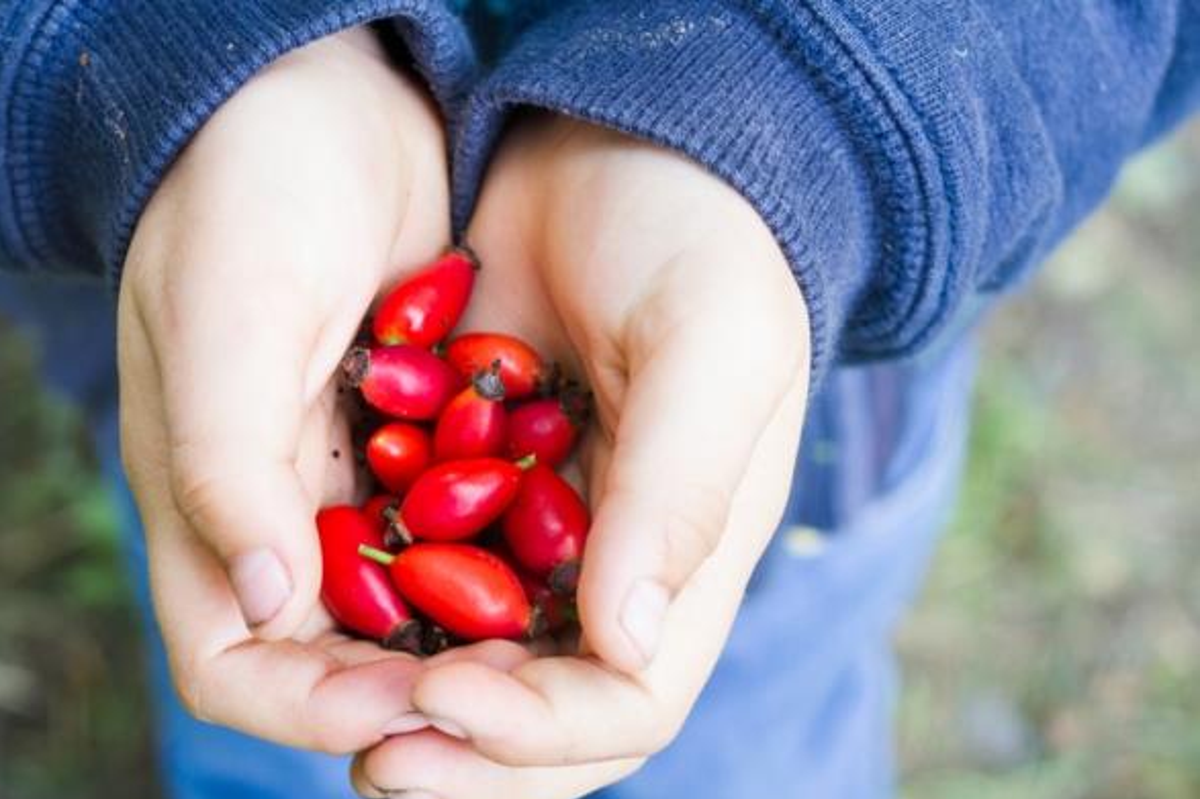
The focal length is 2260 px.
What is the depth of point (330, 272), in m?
0.307
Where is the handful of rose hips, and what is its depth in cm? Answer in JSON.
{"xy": [454, 481], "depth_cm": 32.5}
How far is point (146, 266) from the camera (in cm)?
30.0
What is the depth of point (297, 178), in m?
0.304
